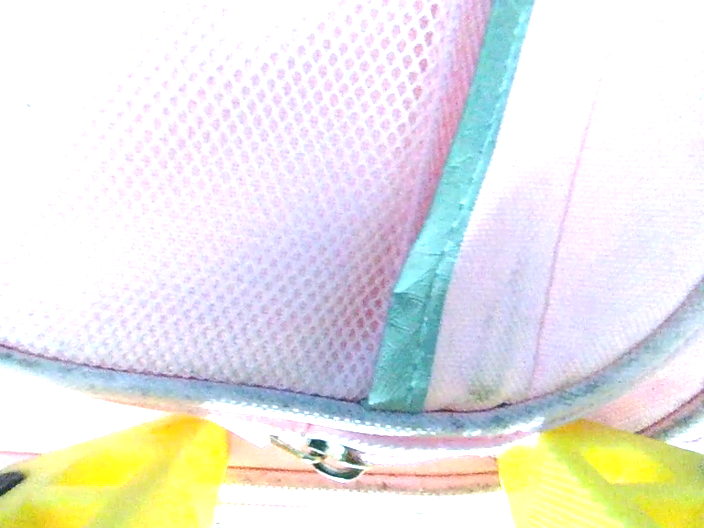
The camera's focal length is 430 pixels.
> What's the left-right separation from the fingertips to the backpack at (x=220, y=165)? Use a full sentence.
The left-right offset of the backpack at (x=220, y=165) with respect to the end effector is 0.020 m to the left.
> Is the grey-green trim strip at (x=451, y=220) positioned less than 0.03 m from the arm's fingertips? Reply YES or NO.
NO
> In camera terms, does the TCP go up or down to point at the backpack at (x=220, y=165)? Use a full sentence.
In this camera frame, the fingers aim at the backpack at (x=220, y=165) once they move up.
